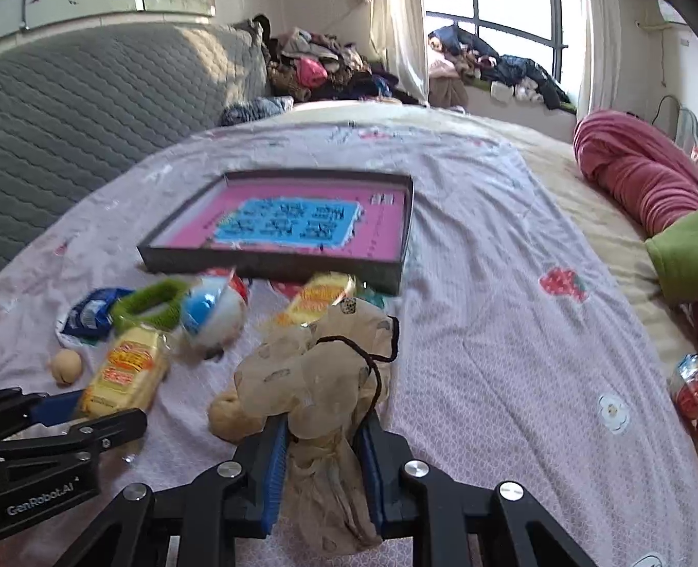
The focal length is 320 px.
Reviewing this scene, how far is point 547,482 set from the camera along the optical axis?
12.9cm

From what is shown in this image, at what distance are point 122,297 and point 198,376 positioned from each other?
0.500ft

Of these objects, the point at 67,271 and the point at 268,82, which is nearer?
the point at 67,271

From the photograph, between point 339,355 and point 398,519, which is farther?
point 339,355

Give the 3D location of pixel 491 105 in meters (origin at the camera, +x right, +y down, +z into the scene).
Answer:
(1.224, -1.554, 2.193)

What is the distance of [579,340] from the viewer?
0.221 m

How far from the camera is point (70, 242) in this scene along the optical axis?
0.353m

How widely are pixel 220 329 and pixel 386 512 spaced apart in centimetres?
17.7

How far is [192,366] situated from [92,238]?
1.240 ft

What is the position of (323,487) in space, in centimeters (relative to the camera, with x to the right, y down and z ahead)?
(-0.7, 6.7, 8.9)

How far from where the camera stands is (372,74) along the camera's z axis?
166.0 centimetres

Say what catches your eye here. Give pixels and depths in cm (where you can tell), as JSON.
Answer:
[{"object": "tan scrunchie", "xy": [322, 379], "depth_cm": 9.6}, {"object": "pink blanket", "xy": [636, 179]}]

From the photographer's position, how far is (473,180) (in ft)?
1.633

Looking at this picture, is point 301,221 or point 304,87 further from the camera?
point 304,87

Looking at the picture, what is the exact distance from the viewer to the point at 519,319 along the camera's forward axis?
0.243 meters

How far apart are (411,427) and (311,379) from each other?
0.100 meters

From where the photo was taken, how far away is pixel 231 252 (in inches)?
11.46

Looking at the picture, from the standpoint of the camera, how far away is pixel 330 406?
92 mm
